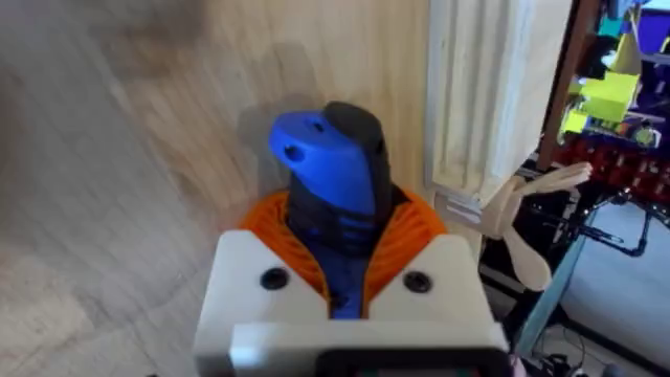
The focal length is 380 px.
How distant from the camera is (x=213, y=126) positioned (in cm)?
17.6

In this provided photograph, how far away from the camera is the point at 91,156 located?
14.2cm

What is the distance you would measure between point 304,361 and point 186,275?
0.116 metres

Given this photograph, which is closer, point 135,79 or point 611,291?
point 135,79

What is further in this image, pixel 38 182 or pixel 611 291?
pixel 611 291

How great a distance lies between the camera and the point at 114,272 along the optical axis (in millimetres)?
162

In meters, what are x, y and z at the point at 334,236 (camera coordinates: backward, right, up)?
(-0.151, -0.002, -0.021)

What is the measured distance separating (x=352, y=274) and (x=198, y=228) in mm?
83

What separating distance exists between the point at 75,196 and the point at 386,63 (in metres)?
0.200

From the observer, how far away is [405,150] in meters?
0.318

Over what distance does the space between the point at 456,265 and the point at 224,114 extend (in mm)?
122

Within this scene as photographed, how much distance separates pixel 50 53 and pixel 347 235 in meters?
0.118

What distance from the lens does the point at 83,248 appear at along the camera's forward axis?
0.490ft

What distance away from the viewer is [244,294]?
0.114m

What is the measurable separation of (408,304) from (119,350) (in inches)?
5.59

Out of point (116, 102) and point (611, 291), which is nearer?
point (116, 102)

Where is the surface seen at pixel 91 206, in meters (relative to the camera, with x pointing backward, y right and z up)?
(-0.147, -0.095, -0.009)

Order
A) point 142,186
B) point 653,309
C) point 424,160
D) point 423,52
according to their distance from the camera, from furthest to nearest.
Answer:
point 653,309
point 424,160
point 423,52
point 142,186

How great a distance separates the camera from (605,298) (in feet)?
7.496

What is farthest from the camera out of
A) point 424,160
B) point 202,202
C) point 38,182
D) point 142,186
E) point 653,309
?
point 653,309

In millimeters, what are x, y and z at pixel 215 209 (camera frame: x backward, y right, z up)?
(-191, -62, -13)

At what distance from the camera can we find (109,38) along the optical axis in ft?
0.443

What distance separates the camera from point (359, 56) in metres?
0.240
